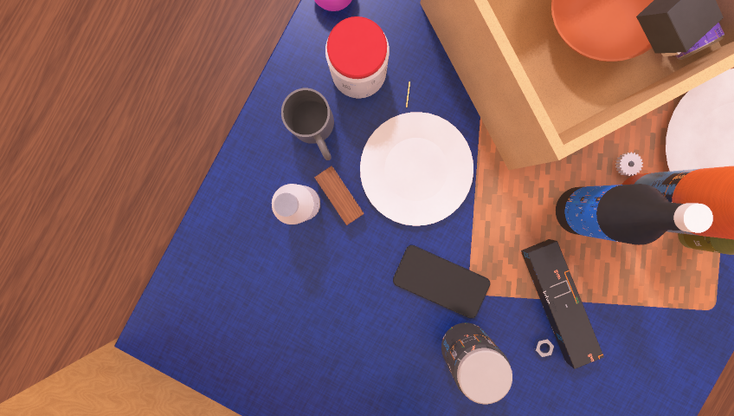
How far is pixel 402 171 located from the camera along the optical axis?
32.70 inches

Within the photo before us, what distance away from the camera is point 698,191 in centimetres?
62.9

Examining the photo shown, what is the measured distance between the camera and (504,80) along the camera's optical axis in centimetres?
64.9

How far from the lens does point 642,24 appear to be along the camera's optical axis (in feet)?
2.235

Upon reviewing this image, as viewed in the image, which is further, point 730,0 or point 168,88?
point 168,88

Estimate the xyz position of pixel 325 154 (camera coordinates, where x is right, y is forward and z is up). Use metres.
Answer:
(-0.060, 0.763, 0.078)

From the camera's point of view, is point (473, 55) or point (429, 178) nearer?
point (473, 55)

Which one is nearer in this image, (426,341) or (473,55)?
(473,55)

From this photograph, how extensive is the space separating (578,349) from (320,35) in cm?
63.2

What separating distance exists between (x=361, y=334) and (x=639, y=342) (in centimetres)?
44.7

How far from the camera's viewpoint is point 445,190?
2.717ft

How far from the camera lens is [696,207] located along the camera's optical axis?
0.533m

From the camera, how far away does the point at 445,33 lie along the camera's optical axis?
2.567ft

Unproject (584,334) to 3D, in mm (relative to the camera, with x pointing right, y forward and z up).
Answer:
(333, 800, -193)

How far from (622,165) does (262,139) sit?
0.569 m

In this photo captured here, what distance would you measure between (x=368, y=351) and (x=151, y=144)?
1.137 meters

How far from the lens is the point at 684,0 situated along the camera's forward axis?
635 millimetres
